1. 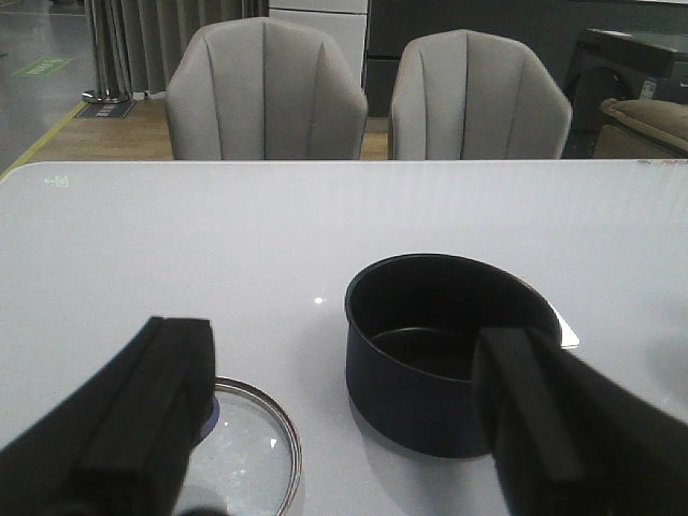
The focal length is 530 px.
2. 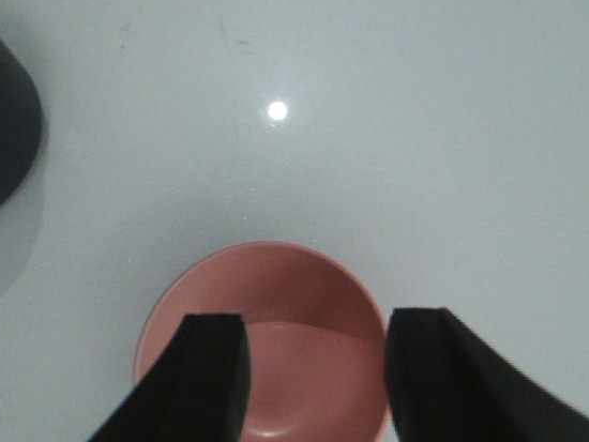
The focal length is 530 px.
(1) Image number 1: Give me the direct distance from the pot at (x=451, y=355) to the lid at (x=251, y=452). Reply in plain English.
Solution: Measured point to point, the pot at (x=451, y=355) and the lid at (x=251, y=452) are 20.6 cm apart.
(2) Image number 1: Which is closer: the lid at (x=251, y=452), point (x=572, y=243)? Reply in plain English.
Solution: Comparing the lid at (x=251, y=452) with point (x=572, y=243), the nearer to the camera is the lid at (x=251, y=452).
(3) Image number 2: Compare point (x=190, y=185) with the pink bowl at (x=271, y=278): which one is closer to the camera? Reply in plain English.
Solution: Of point (x=190, y=185) and the pink bowl at (x=271, y=278), the camera is closer to the pink bowl at (x=271, y=278).
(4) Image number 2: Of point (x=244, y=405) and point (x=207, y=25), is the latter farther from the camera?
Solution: Yes
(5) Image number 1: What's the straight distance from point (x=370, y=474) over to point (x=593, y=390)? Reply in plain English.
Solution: Point (x=593, y=390) lies at a distance from point (x=370, y=474) of about 33.5 cm.
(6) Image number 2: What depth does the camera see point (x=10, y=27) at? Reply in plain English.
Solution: The camera's distance to point (x=10, y=27) comes out to 40.3 cm.
